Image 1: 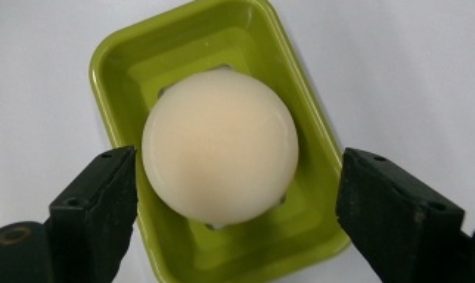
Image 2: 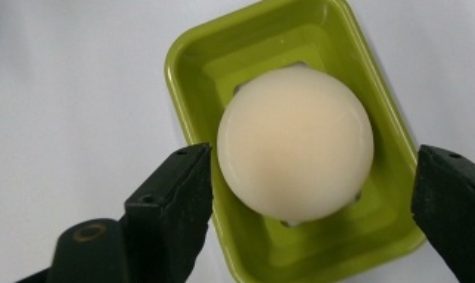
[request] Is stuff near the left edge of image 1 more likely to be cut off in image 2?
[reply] No.
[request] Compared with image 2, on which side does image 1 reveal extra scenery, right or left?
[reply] Right.
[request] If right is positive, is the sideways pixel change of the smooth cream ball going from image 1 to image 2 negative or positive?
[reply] Positive.
